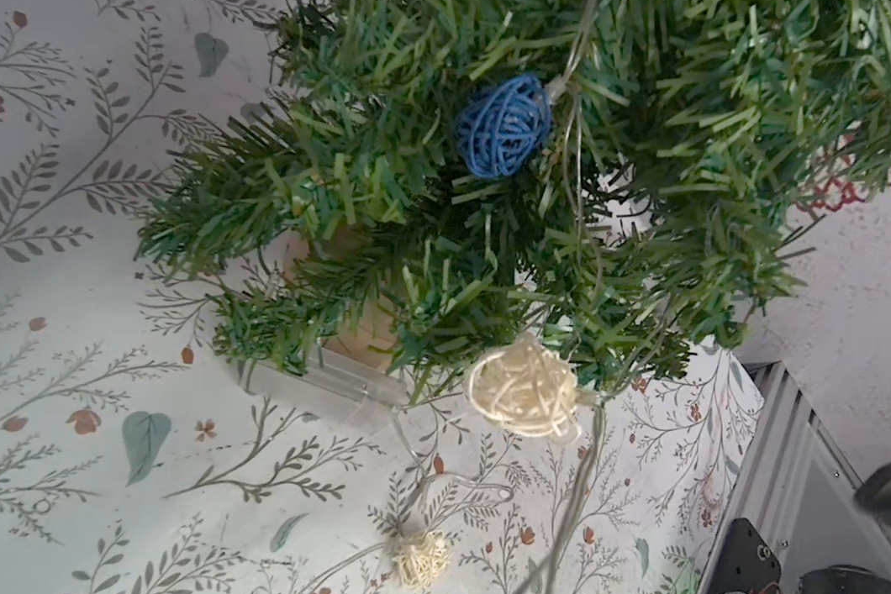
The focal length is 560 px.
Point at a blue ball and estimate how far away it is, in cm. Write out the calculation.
Position in the image: (504, 123)
Opposite edges: (460, 151), (550, 106)
Size in pixels = √((550 − 460)² + (151 − 106)²) = 101 px
Actual size ≈ 2.9 cm
Depth = focal length × actual size ÷ size in pixels = 560 × 2.9 ÷ 101 = 16.1 cm
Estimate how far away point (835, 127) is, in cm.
16.8
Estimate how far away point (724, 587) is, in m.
0.472
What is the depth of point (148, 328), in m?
0.280
